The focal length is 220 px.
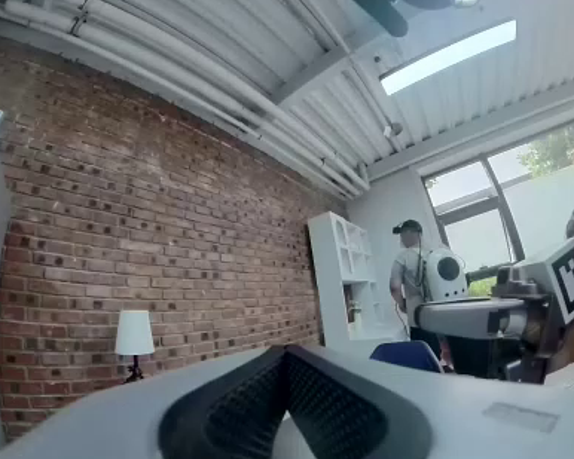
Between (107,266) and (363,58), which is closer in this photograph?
(107,266)

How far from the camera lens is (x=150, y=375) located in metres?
0.843

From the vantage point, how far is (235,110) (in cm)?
158.0

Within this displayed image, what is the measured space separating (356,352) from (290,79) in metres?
2.392

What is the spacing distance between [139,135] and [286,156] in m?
1.469

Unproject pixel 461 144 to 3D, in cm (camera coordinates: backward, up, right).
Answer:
(-236.3, 108.0, 219.2)

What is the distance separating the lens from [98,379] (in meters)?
0.663

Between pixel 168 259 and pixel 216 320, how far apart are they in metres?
0.456

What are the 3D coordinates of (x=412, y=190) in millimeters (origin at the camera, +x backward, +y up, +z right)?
(-2749, 518, 1650)

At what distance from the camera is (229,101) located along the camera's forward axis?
1.509 meters

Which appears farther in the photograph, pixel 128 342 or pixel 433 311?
pixel 128 342

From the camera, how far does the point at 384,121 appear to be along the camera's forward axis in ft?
7.705

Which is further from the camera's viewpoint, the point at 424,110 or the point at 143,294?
the point at 424,110

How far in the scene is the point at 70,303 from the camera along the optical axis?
2.266 feet

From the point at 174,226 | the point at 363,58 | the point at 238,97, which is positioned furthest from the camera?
the point at 238,97

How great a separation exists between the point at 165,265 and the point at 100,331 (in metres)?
0.469

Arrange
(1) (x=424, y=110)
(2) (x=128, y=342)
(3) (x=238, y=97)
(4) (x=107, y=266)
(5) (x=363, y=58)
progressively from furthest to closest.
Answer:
(1) (x=424, y=110) > (3) (x=238, y=97) > (5) (x=363, y=58) > (4) (x=107, y=266) > (2) (x=128, y=342)

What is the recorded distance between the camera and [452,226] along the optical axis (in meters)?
2.648

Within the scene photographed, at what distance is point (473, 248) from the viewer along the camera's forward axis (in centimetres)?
243.5

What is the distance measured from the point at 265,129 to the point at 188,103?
28.61 inches

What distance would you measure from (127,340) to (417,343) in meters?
1.346

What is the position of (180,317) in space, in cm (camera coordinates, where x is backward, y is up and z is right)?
(-107.3, -46.8, -56.6)

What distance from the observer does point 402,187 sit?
2.849m
